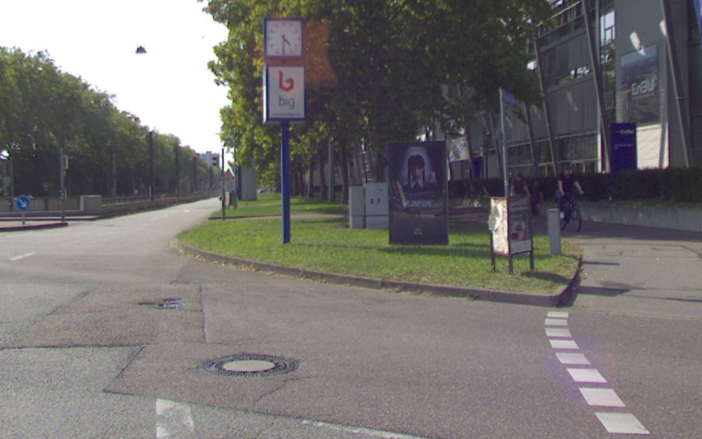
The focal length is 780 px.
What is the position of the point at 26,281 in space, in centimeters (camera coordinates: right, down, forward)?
(-528, 96, 1271)

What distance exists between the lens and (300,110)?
18.5 m

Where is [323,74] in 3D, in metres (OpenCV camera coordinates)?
(-0.97, -5.09, 27.86)

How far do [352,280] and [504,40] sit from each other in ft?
56.0

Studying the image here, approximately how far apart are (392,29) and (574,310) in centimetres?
1908

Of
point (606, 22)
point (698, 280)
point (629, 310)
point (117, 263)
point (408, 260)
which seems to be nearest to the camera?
point (629, 310)

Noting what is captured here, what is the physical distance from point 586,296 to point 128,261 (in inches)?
381

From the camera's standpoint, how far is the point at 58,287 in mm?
12118

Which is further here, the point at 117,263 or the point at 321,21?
the point at 321,21

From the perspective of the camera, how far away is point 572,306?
10614mm

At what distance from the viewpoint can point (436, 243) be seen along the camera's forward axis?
1828 centimetres

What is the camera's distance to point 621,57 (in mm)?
49873

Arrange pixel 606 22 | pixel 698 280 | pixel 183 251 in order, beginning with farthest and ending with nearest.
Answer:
pixel 606 22 → pixel 183 251 → pixel 698 280

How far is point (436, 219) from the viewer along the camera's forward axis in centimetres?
1823

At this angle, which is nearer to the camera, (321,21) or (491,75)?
(321,21)

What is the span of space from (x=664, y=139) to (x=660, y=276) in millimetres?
35515

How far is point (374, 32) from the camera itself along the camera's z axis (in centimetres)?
2763

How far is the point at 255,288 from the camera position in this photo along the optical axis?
12.6m

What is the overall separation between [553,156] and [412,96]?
25.3 m

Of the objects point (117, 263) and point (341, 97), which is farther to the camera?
point (341, 97)

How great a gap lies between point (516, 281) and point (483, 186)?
3106cm

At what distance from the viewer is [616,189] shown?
2869 centimetres

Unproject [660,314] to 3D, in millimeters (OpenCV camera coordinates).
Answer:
(3881, 1149, 9942)
